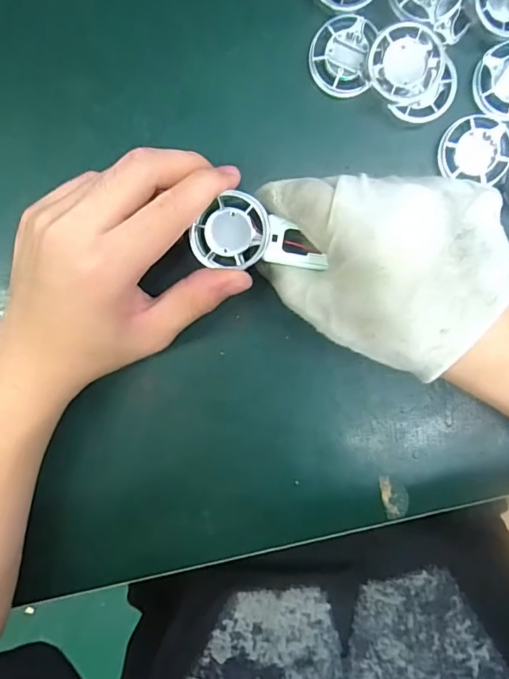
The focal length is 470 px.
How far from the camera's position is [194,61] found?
0.851 ft

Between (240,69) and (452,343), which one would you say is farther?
(240,69)

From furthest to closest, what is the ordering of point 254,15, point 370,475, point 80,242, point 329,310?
point 370,475 > point 254,15 > point 329,310 > point 80,242

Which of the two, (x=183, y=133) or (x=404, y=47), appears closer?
(x=404, y=47)

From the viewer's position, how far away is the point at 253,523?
1.013 feet

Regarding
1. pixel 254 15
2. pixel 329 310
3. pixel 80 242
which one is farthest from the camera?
pixel 254 15

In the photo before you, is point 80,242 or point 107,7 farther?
point 107,7

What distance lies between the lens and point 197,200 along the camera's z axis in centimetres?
21.6

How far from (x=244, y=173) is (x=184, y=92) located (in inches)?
2.14

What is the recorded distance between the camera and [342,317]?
0.222m

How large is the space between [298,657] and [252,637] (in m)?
0.033

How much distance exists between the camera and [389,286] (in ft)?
0.643

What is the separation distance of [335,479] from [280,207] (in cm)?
17.6

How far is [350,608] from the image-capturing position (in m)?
0.330

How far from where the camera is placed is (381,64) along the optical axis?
243 millimetres

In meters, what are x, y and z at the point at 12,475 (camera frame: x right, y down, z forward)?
(-0.133, 0.075, 0.257)

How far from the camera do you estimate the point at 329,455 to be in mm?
297

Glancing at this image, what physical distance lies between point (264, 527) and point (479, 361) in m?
0.180

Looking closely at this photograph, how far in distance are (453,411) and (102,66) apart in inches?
11.30

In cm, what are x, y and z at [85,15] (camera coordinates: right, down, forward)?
(-9.1, -17.4, 25.2)

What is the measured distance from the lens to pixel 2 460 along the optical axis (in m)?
0.246

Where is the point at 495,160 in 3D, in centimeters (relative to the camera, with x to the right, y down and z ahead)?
(13.3, -9.9, 25.8)

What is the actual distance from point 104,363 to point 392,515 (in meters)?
0.204
